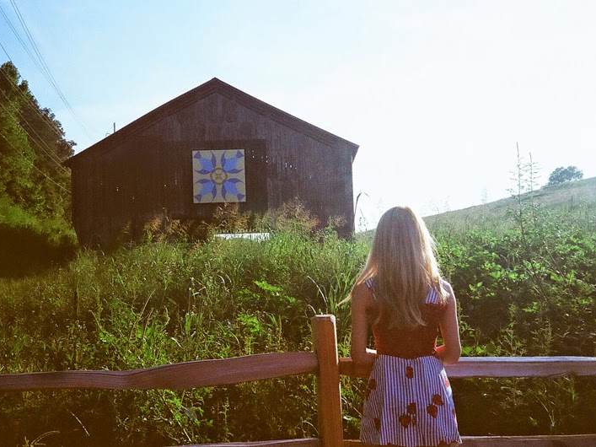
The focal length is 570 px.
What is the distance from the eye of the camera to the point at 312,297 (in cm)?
647

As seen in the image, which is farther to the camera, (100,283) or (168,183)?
(168,183)

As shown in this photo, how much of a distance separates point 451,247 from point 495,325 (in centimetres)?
189

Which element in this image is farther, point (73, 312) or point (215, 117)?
point (215, 117)

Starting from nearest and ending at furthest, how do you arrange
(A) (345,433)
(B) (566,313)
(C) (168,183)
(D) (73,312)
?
(A) (345,433) → (B) (566,313) → (D) (73,312) → (C) (168,183)

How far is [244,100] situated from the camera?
1946 cm

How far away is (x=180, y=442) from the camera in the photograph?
13.7 feet

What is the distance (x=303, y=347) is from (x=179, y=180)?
47.7 ft

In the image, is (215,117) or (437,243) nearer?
(437,243)

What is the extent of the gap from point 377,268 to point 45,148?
46.0 m

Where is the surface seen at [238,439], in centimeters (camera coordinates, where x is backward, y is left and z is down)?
(-422, 44, 159)

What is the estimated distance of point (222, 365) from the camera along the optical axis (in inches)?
111

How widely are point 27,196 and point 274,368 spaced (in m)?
38.9

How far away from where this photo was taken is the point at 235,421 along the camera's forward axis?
4299 millimetres

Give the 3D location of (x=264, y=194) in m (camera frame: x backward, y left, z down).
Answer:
(-19.06, 1.12, -0.97)

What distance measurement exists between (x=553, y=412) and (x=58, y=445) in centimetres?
366

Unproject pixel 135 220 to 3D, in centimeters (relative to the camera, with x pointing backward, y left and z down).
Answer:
(-1898, 541, -10)

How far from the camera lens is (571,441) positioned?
3320mm

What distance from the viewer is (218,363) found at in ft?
9.28

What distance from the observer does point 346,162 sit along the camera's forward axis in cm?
1964

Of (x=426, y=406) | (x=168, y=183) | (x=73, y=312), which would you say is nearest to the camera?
(x=426, y=406)

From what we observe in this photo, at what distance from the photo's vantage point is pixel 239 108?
19473 mm

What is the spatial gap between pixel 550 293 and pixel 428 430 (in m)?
3.59
